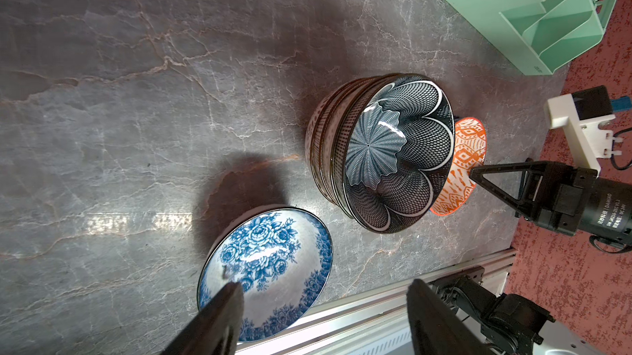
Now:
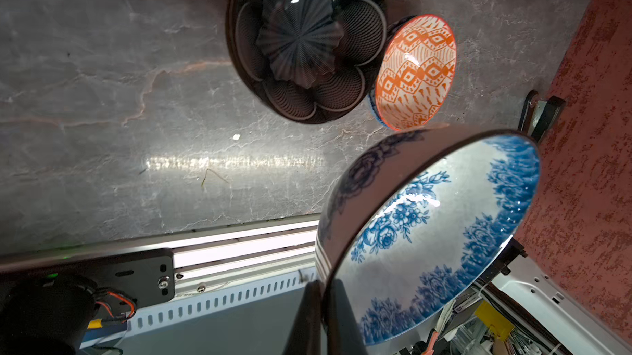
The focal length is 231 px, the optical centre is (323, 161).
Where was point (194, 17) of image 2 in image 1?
[266, 122]
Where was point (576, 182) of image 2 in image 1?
[578, 242]
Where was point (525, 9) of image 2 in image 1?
[519, 94]
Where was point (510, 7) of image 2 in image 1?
[508, 94]
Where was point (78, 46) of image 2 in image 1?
[159, 156]
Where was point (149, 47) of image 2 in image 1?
[222, 152]
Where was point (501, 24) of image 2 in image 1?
[503, 107]
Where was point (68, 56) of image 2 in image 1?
[148, 166]
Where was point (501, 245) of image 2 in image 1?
moved
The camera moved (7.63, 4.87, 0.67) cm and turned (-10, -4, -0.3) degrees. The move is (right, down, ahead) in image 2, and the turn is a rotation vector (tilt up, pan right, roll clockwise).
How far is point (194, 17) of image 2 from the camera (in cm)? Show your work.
In image 1: (266, 122)
Lens distortion: small, but non-square pixels can throw off triangulation
Estimated depth ≈ 20.7 cm
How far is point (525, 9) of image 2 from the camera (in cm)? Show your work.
In image 1: (519, 94)
Lens distortion: small, but non-square pixels can throw off triangulation
Estimated depth ≈ 40.8 cm
